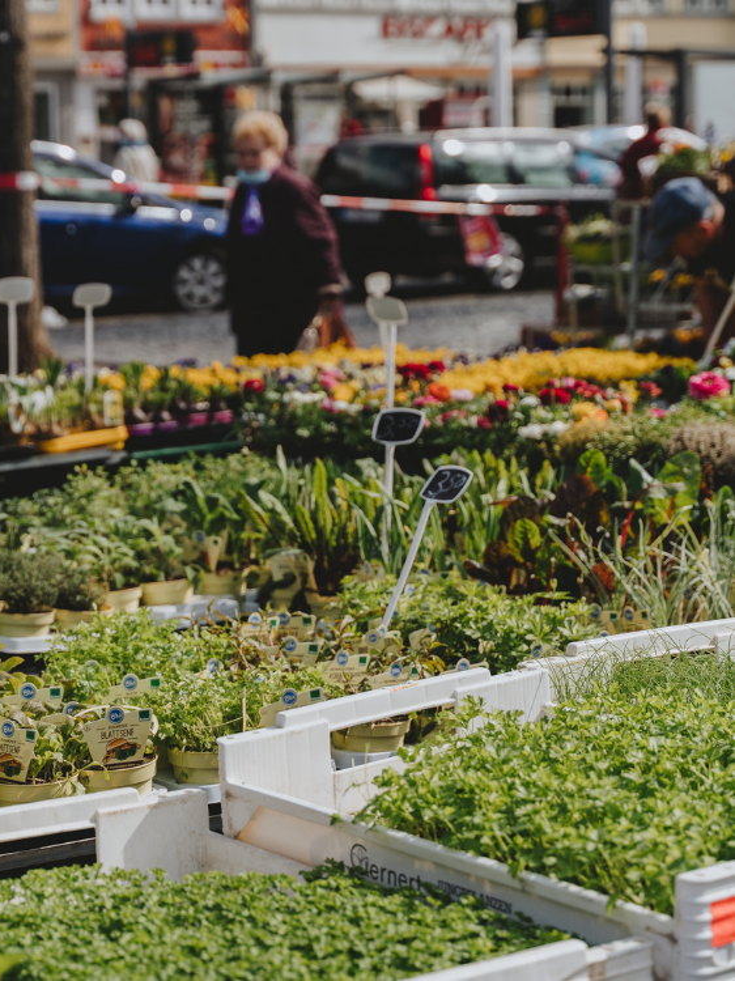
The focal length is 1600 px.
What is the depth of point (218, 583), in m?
4.88
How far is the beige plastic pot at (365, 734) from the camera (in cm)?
348.2
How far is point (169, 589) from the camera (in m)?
4.80
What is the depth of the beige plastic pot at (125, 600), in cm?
469.9
